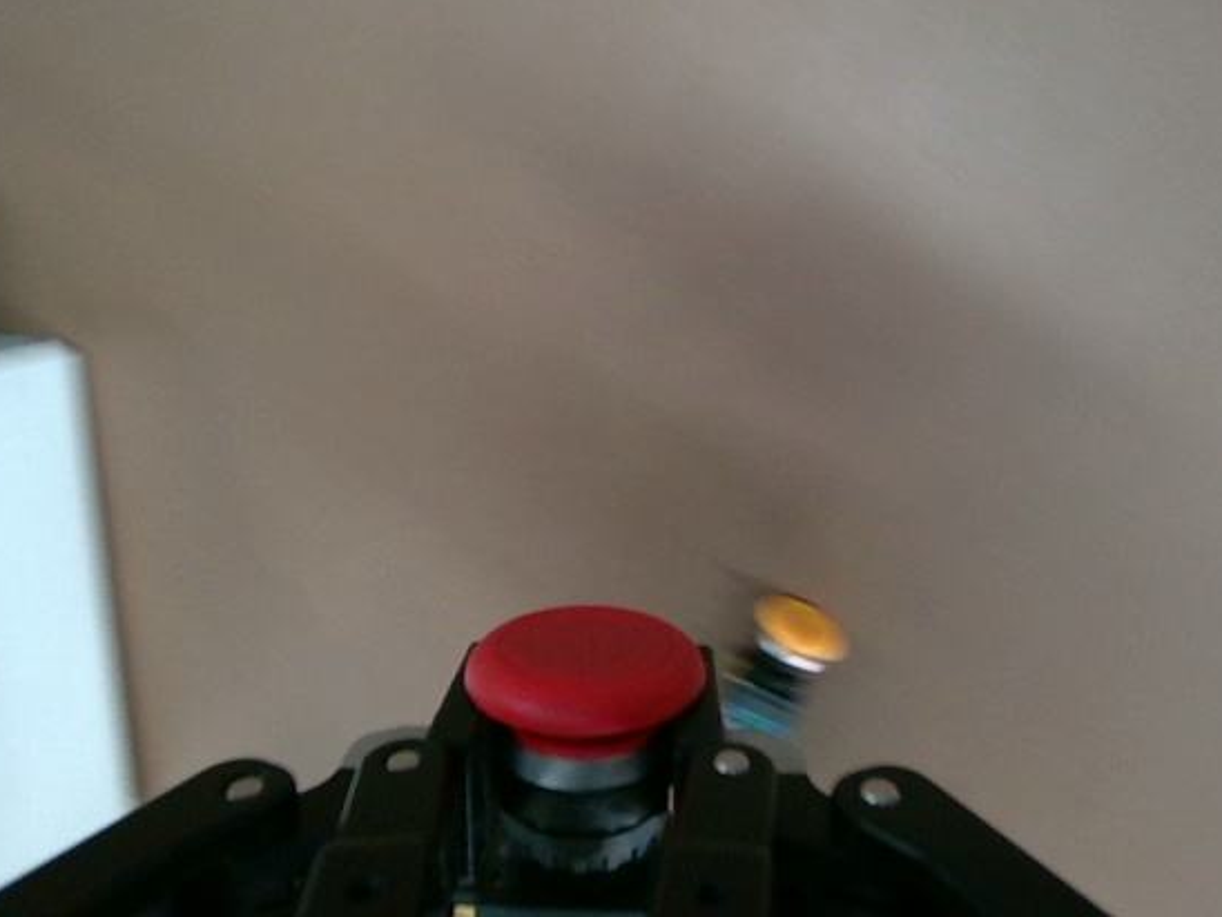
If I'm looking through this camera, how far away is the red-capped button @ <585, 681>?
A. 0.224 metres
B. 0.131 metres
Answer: B
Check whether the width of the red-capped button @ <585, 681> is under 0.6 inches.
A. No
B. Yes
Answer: A
